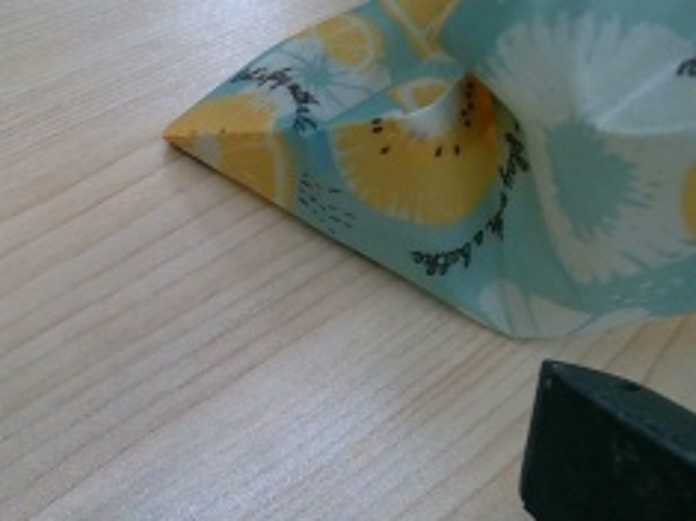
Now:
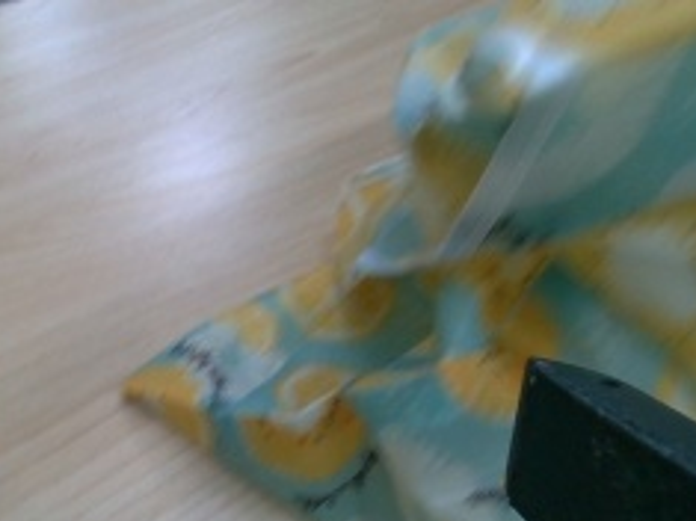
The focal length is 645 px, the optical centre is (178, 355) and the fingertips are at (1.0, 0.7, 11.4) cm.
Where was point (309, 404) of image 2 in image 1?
[438, 97]
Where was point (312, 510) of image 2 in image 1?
[440, 274]
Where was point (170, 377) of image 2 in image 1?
[232, 107]
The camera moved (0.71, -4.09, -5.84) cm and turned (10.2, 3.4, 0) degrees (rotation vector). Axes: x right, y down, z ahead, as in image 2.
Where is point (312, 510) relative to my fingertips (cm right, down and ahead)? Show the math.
In image 1: (440, 274)
Lens distortion: small
Corrected for the turn = (440, 274) rotated by (-10.2, -3.4, 0) degrees = (395, 390)
Parallax in y = 390 - 510 = -120 px
Pixels from centre = 390 - 355 = 35 px
Depth = (focal length * move down - pixels from centre * move ahead) / parallax = (645 * (-4.09) - 35 * (-5.84)) / (-120) = (-2638.05 - (-204.4)) / (-120) = -2433.65 / (-120) = 20.3 cm
Right of the camera = (x - centre x) * depth / focal length = (312 - 178) * 20.3 / 645 = 4.2 cm
Down from the camera = (y - centre y) * depth / focal length = (510 - 355) * 20.3 / 645 = 4.9 cm
Offset = (right, down, depth) - fingertips = (4.2, 4.9, 20.3) - (1.0, 0.7, 11.4) = (3.2, 4.2, 8.9) cm
Between the fingers? no
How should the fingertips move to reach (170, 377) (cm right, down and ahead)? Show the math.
In image 1: (232, 107)
Lens distortion: small
Corrected for the turn = (232, 107) rotated by (-10.2, -3.4, 0) degrees = (192, 232)
Parallax in y = 232 - 377 = -145 px
Pixels from centre = 232 - 355 = -123 px
Depth = (focal length * move down - pixels from centre * move ahead) / parallax = (645 * (-4.09) - (-123) * (-5.84)) / (-145) = (-2638.05 - 718.32) / (-145) = -3356.37 / (-145) = 23.1 cm
Right of the camera = (x - centre x) * depth / focal length = (170 - 178) * 23.1 / 645 = -0.3 cm
Down from the camera = (y - centre y) * depth / focal length = (377 - 355) * 23.1 / 645 = 0.8 cm
Offset = (right, down, depth) - fingertips = (-0.3, 0.8, 23.1) - (1.0, 0.7, 11.4) = (-1.3, 0.1, 11.7) cm
Between the fingers? no
